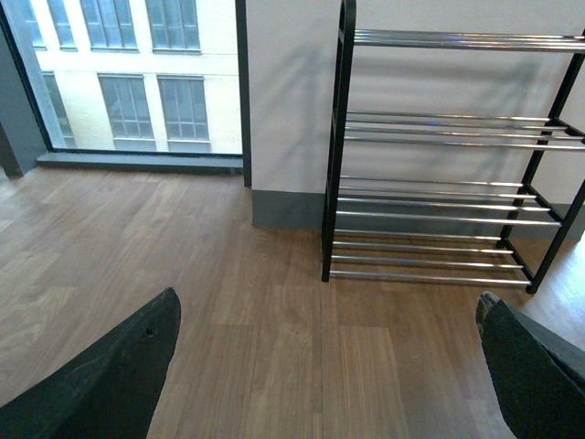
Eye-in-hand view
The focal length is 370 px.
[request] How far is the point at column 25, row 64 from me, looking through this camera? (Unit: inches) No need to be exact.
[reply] 52 in.
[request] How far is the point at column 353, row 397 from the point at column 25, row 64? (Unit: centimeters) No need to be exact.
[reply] 156 cm.
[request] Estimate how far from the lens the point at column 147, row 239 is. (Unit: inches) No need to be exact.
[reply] 39 in.
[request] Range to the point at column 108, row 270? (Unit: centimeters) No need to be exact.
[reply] 87 cm.
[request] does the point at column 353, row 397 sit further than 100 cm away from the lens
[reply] No.
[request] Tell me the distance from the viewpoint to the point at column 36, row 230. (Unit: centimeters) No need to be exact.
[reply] 102 cm.
